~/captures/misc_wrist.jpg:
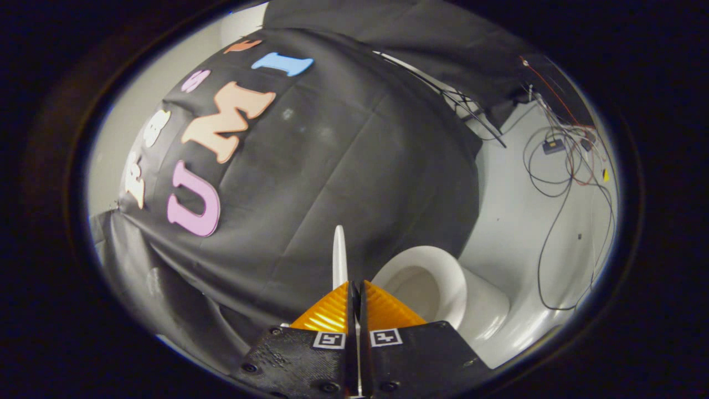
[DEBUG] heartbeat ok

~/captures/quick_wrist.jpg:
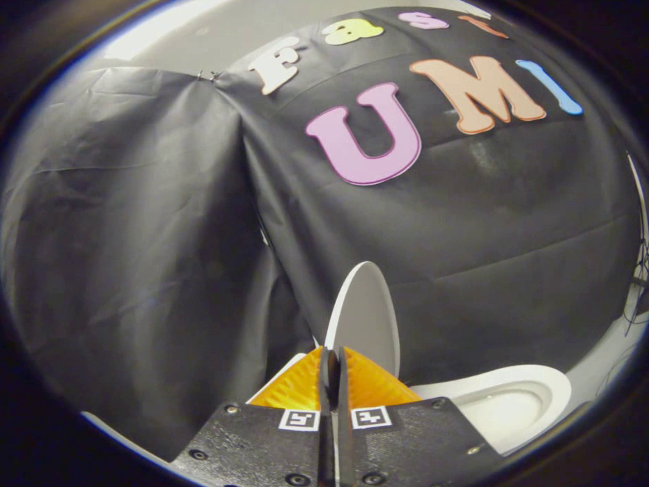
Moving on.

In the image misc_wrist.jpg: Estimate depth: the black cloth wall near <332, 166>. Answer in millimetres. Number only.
534
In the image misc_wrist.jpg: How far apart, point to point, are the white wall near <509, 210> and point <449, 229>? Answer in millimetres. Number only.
260
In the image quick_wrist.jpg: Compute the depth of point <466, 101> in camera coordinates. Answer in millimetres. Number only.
366
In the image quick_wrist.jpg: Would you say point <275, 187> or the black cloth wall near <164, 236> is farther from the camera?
point <275, 187>
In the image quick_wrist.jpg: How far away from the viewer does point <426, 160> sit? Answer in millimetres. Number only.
463
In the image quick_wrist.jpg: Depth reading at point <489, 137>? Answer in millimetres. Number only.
371
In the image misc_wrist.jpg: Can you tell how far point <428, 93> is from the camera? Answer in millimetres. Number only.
635
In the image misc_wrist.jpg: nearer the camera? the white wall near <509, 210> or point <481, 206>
white wall near <509, 210>
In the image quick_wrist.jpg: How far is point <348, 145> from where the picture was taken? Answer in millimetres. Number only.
552
